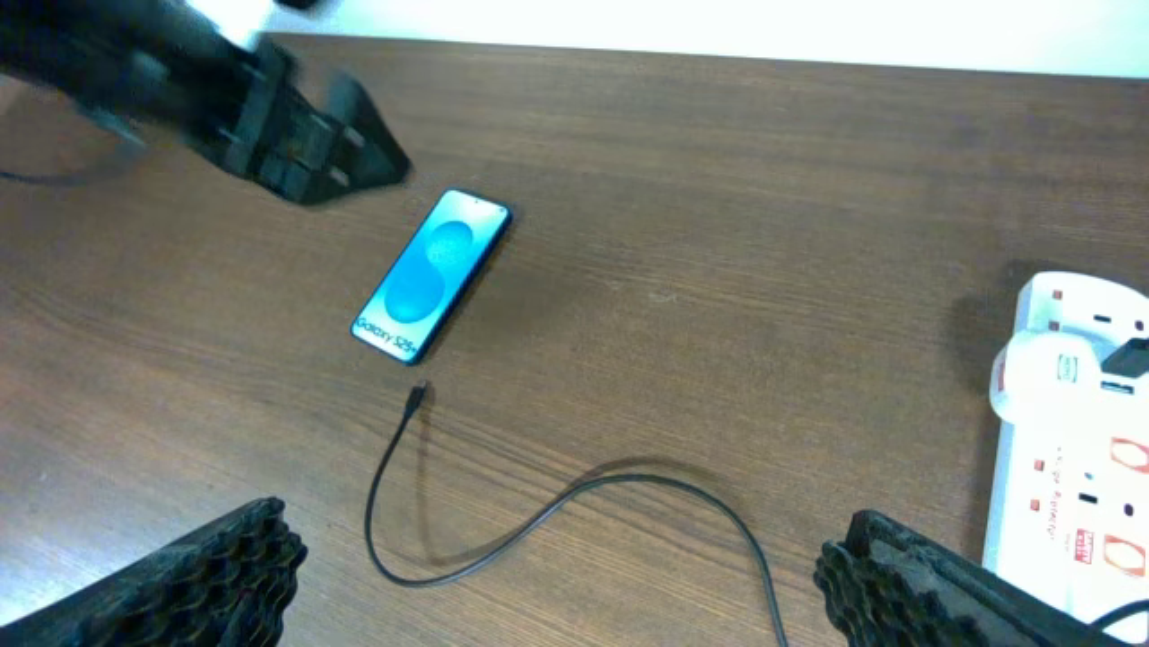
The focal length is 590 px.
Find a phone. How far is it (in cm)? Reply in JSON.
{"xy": [397, 324], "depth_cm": 48.1}
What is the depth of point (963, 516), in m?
0.34
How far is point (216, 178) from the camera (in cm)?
63.6
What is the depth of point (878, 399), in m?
0.38
